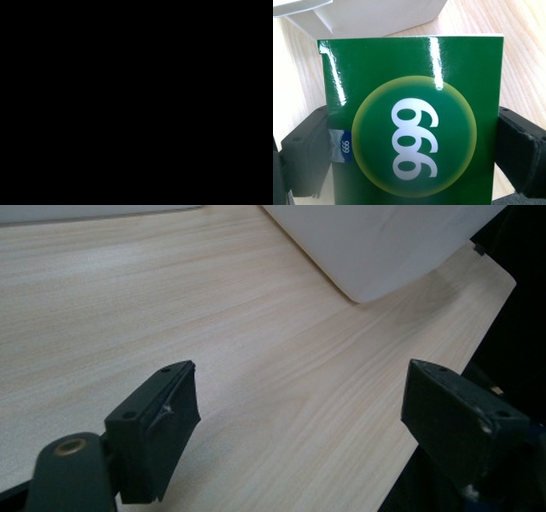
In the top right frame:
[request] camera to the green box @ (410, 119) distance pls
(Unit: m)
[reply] Approximately 0.078 m.
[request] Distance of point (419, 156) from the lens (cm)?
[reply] That's 8.1 cm.
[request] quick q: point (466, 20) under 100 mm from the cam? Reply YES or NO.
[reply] NO
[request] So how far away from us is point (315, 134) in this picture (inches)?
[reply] Somewhere near 2.7 in.
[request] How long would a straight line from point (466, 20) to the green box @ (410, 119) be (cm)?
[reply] Straight line: 21.9 cm.
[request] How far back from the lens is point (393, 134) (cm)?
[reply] The camera is 7.9 cm from point (393, 134).
